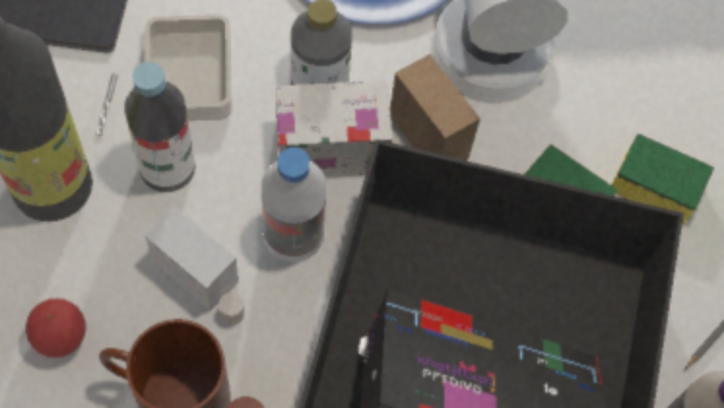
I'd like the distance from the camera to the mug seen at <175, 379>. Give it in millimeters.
about 1134 millimetres
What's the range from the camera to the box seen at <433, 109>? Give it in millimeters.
about 1188 millimetres
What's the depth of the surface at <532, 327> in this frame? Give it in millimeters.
about 1181 millimetres
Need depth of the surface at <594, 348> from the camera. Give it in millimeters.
about 1175 millimetres
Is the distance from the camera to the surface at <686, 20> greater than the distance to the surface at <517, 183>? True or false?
true
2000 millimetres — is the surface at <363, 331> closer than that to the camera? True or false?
true
